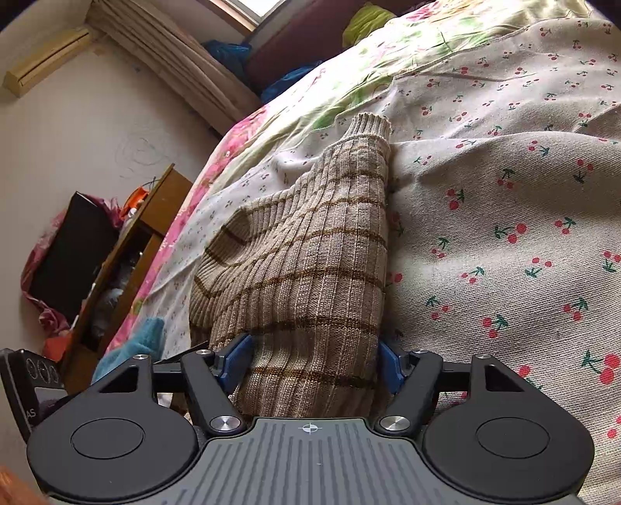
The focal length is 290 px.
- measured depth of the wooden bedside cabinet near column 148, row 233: 126 centimeters
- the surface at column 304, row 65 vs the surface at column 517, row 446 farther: The surface at column 304, row 65
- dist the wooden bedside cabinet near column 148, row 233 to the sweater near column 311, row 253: 137 centimeters
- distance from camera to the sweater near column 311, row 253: 16 centimeters
